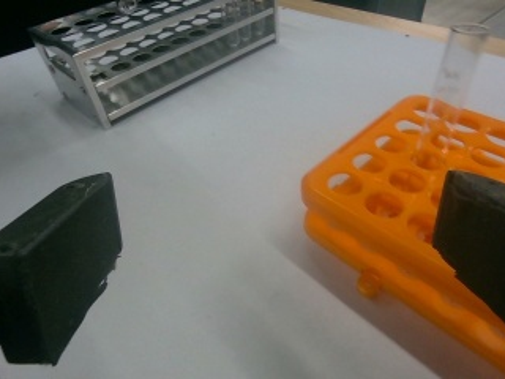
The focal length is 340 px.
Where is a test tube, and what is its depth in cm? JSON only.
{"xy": [469, 35], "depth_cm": 14.7}
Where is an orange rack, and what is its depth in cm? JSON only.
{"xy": [370, 193], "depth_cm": 17.1}
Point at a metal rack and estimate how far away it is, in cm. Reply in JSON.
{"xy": [120, 56], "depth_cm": 31.2}
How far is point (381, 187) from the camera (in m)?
0.174
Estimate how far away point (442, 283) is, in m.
0.141
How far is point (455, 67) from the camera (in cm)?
15.7
